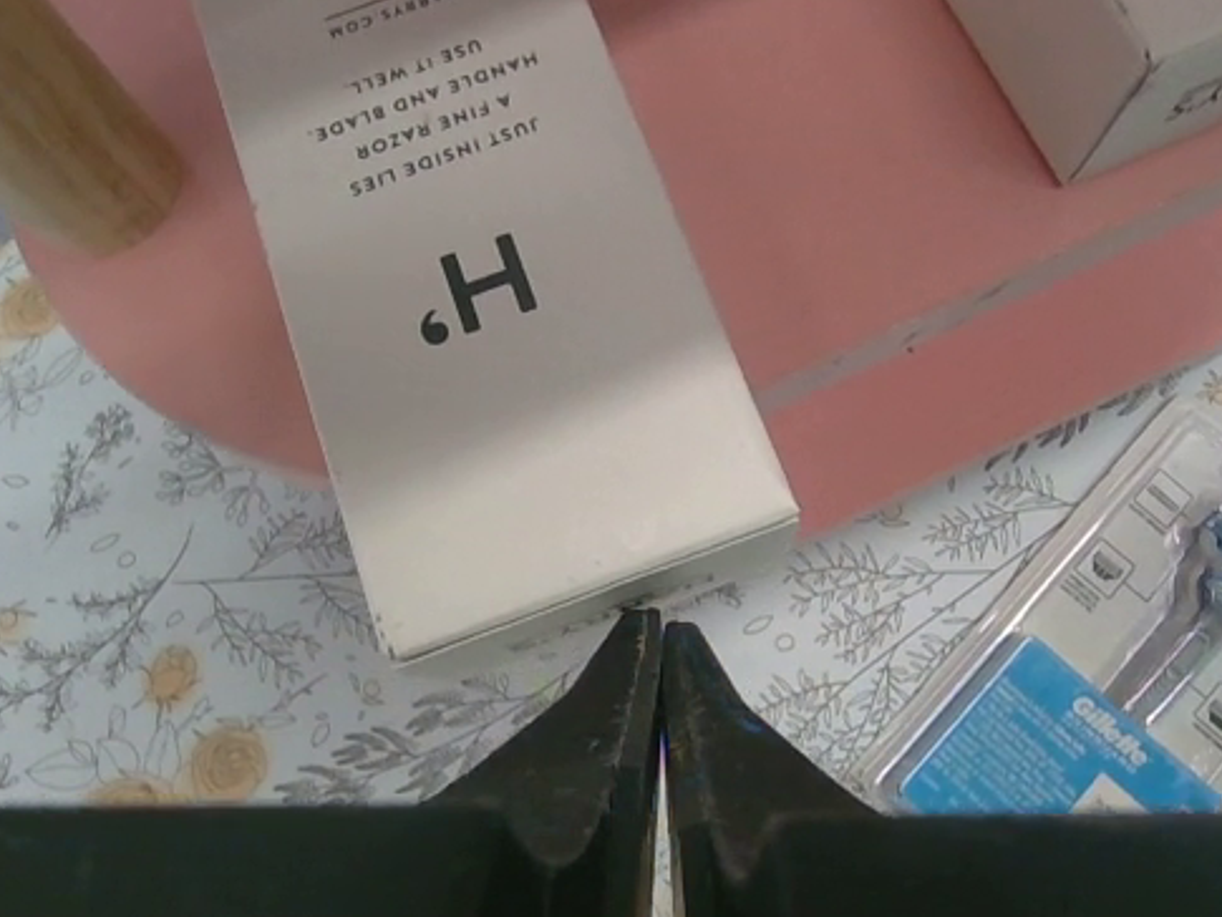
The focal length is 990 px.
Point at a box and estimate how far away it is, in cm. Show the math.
Location: (542, 429)
Edge pixels: (279, 300), (661, 188)
Size in pixels = √((661 - 279)² + (300 - 188)²) = 398 px
Real size ≈ 5.6 cm
Depth = focal length × real size / size in pixels = 990 × 5.6 / 398 = 13.9 cm
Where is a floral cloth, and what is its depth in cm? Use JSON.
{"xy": [127, 613], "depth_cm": 36.0}
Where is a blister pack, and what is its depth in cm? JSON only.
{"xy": [1190, 613], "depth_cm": 33.4}
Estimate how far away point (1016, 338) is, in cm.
34.3
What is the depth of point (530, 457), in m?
0.13
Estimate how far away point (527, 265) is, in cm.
13.9
